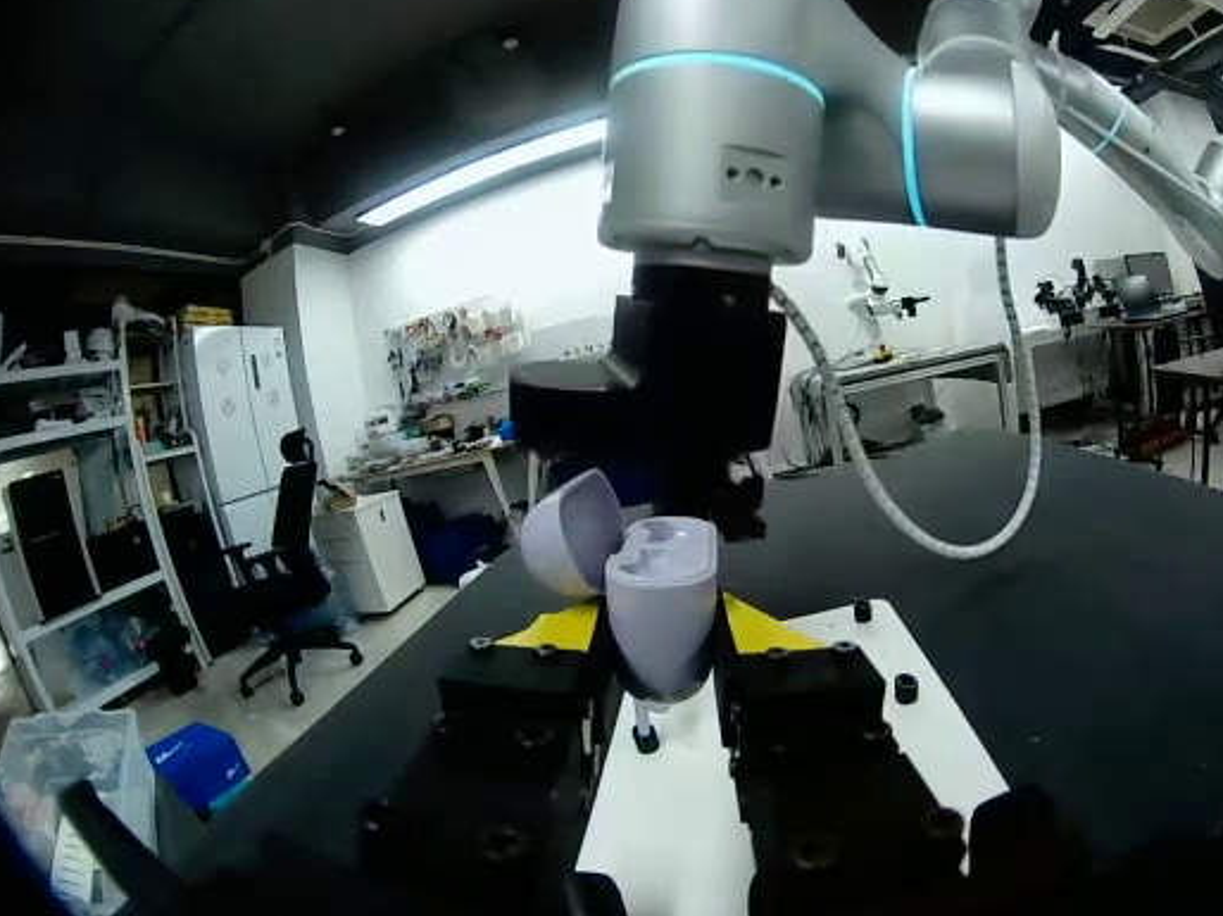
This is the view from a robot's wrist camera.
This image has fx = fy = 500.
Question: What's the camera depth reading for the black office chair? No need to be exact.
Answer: Maybe 63 inches.

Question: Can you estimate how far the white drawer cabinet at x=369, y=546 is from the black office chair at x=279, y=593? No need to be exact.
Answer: Roughly 25 inches.

